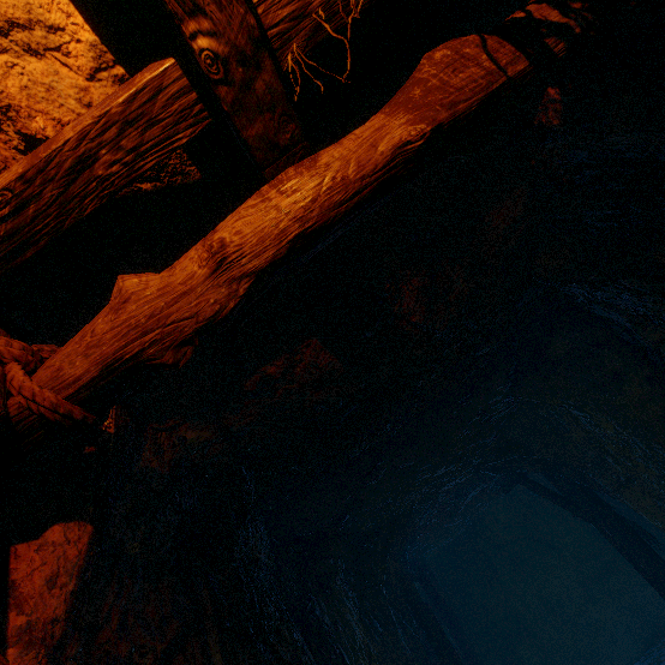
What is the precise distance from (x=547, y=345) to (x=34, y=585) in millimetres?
6417

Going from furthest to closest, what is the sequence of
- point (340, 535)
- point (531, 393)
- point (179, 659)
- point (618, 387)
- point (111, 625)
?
1. point (340, 535)
2. point (531, 393)
3. point (618, 387)
4. point (179, 659)
5. point (111, 625)

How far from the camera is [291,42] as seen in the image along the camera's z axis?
5.73 feet

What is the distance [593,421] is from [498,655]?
9.25m

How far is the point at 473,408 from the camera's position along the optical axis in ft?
20.8

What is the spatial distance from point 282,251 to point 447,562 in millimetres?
13901

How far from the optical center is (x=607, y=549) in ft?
36.6

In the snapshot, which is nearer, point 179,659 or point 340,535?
point 179,659

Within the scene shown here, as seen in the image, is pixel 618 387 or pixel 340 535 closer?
pixel 618 387

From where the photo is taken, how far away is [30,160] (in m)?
1.56

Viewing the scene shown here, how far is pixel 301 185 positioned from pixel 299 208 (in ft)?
0.35

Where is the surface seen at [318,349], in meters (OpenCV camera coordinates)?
(-0.14, 0.17, 3.62)

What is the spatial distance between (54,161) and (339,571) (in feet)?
23.4

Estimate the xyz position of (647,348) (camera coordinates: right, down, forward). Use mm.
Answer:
(3822, 212, 4827)

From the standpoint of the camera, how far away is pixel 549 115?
299cm

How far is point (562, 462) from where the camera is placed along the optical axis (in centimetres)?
804

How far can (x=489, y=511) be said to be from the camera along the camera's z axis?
12.2 m

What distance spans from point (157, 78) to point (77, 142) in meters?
0.42

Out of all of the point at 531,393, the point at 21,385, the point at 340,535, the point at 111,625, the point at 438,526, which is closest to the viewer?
the point at 21,385

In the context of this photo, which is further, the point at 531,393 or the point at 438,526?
the point at 438,526

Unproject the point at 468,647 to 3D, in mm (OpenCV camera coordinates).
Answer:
(3437, 8014, 9573)

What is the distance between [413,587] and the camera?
817 centimetres

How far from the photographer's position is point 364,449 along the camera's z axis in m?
5.07
